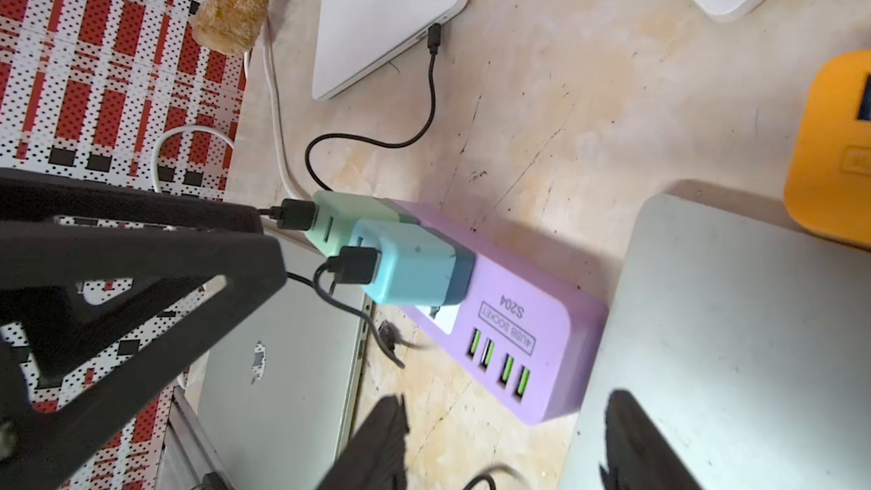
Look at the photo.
Q1. How big is the sideways gap from the hand to the lilac plastic power strip, and which way? Give it in centimeters. Use a full sentence.
A1. The lateral offset of the lilac plastic power strip from the gripper fingertips is 1.6 cm right.

Q2. The teal charger is on the left or the right of the end effector? Use a full sentence.
A2. Compared with the jaws, the teal charger is off to the left.

Q3. Tell me the along-axis distance from the gripper's tips to the teal charger. Give it in centimeters. Use a full sentence.
A3. Ignoring sideways offset, the teal charger is ahead of the fingertips along the gripper's axis by 9.0 cm.

